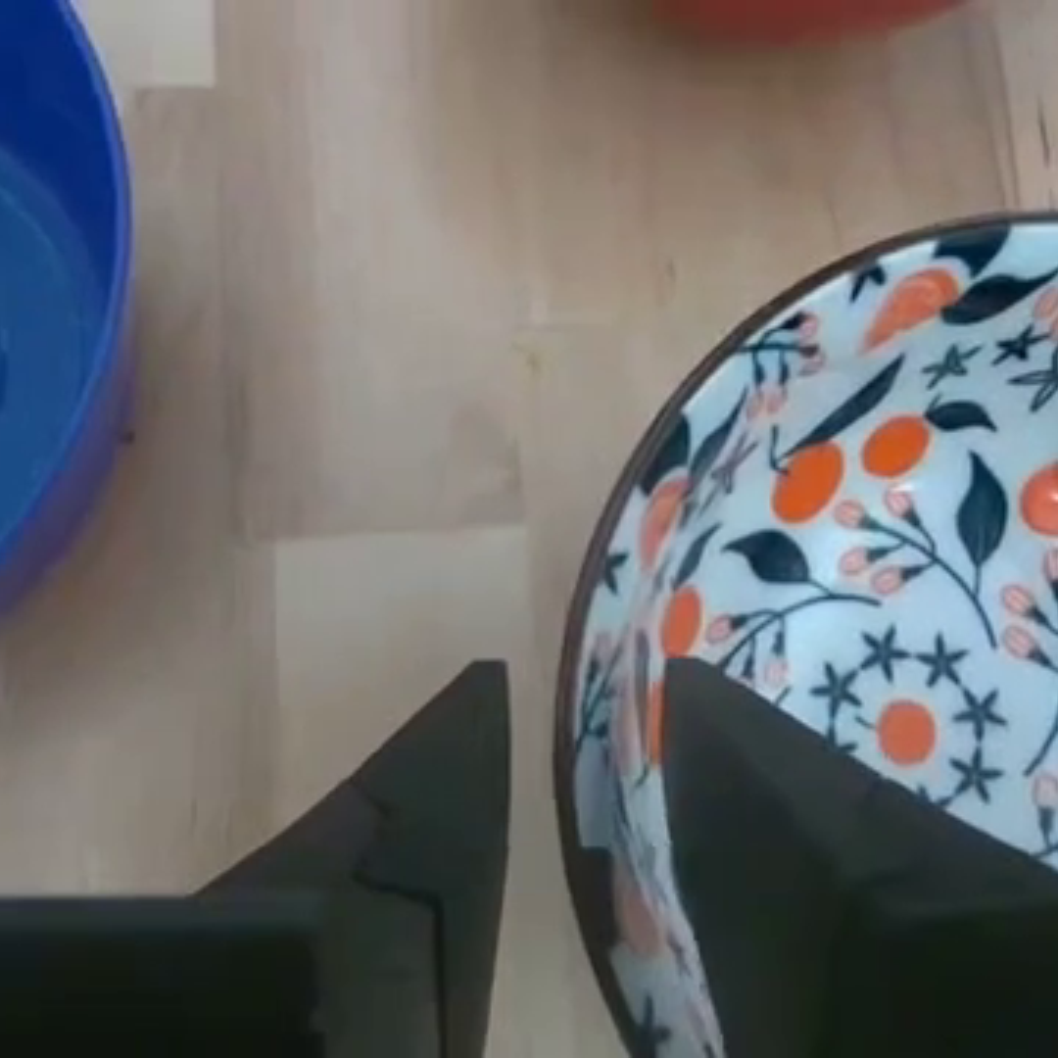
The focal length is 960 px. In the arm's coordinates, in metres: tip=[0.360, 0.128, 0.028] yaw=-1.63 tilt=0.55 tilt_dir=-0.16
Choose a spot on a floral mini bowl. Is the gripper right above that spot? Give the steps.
Floral mini bowl: pixel (1030, 509)
Spot straight below the gripper: (598, 696)
Gap right in the picture ≈ 0.064 m
Gap up in the picture ≈ 0.026 m
Picture right, in the arm's axes = (cos(yaw), sin(yaw)) = (cos(-1.63), sin(-1.63)) = (-0.059, -0.998)
Picture up, in the arm's axes = (-sin(yaw), cos(yaw)) = (0.998, -0.059)
Move = gap right × picture right + gap up × picture up = 0.064 × (-0.059, -0.998) + 0.026 × (0.998, -0.059) = (0.022, -0.065) m
Goal = tip + move = (0.360, 0.128) + (0.022, -0.065) = (0.382, 0.063) m
Length of the move = √(0.022² + (-0.065)²) = 0.069 m
Lined up (within 0.02 m)? 0.069 ≥ 0.02, so no
